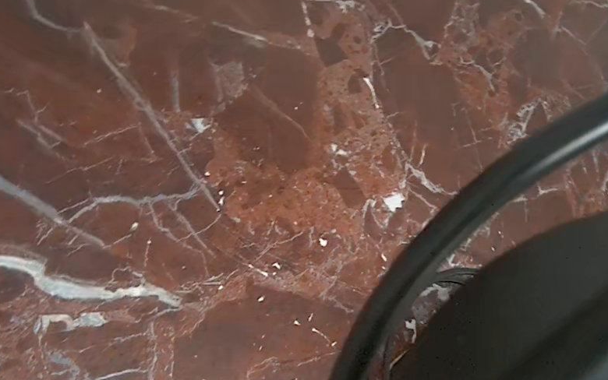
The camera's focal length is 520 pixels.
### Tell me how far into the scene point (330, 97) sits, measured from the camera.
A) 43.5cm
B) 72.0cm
A

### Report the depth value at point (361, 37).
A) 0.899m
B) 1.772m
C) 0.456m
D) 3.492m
C

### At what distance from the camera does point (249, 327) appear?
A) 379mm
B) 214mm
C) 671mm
A

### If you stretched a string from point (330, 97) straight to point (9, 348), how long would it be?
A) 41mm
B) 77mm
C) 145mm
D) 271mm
D

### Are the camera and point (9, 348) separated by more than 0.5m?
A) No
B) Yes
A

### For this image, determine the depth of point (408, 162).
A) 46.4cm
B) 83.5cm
A

